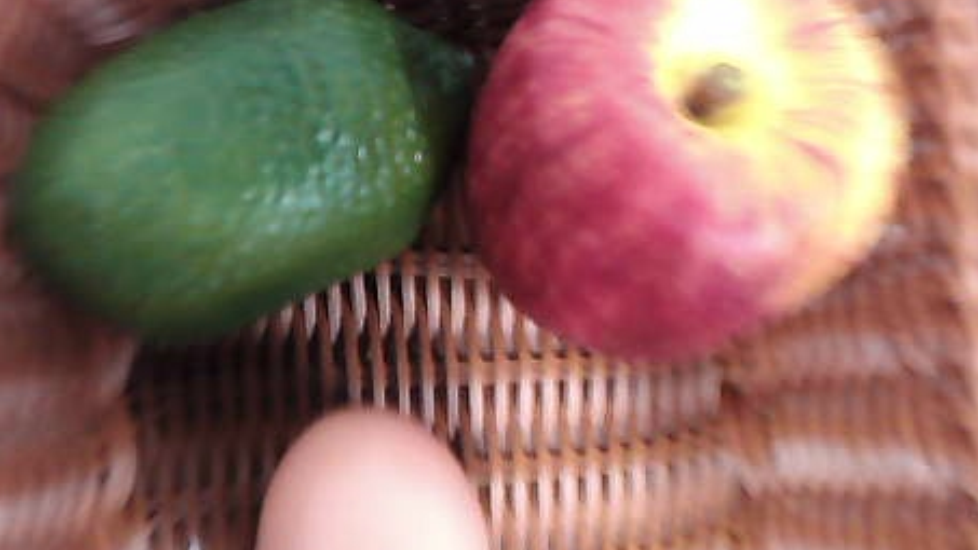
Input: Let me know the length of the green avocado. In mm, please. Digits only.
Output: 85
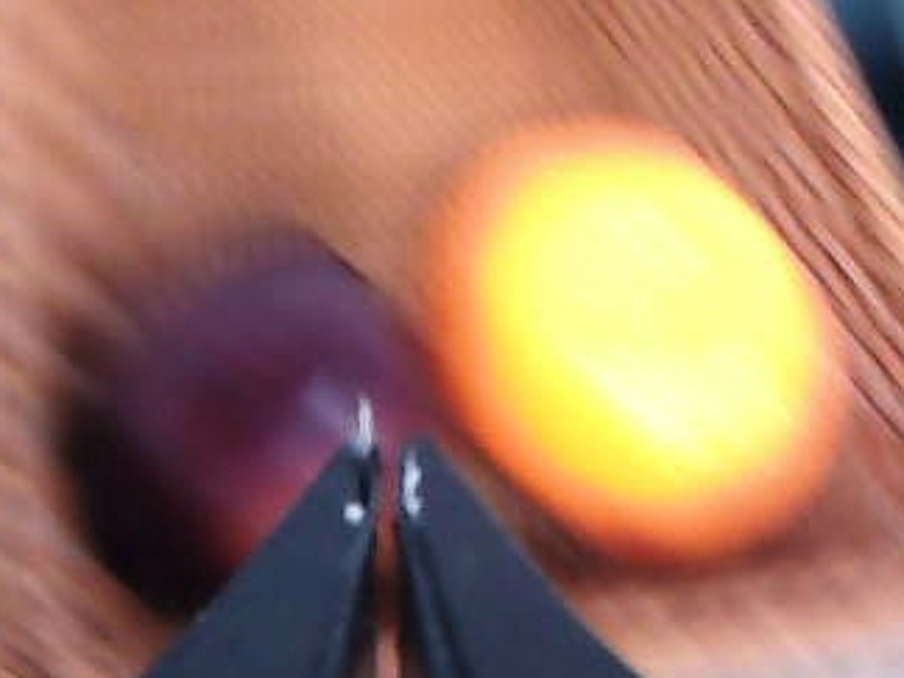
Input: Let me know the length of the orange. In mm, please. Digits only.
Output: 111
